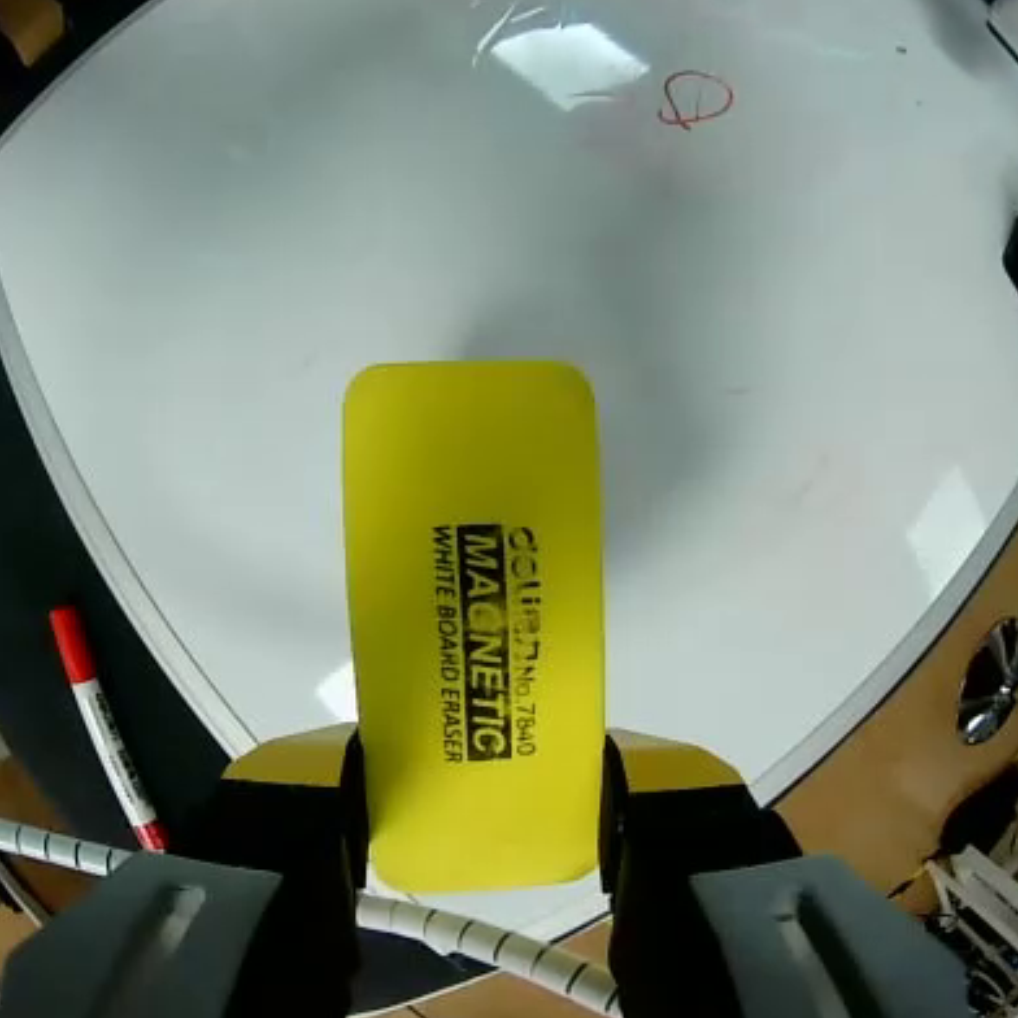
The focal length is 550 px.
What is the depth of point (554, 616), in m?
0.093
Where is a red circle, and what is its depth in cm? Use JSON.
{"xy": [673, 120], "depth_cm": 19.5}
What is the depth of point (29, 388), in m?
0.203
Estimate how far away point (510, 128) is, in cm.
19.6
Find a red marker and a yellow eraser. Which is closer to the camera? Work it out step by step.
Red marker: pixel (68, 629), depth ≈ 20.1 cm
Yellow eraser: pixel (473, 492), depth ≈ 9.4 cm
Depths: 9.4 < 20.1
Closer to the camera: yellow eraser
